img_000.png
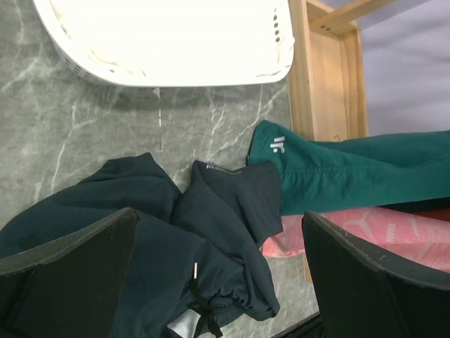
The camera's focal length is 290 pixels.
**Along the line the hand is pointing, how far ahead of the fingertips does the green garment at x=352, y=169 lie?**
about 181 mm

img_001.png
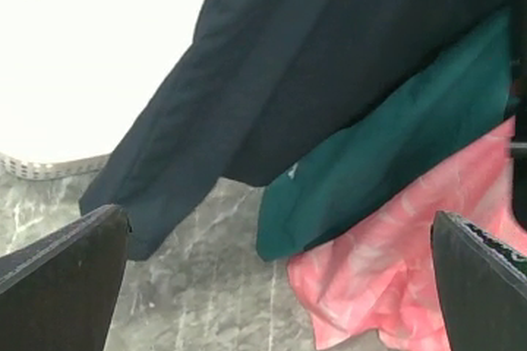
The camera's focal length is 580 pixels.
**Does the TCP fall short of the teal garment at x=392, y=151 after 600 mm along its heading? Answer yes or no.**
no

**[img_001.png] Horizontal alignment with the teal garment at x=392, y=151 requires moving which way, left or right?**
right

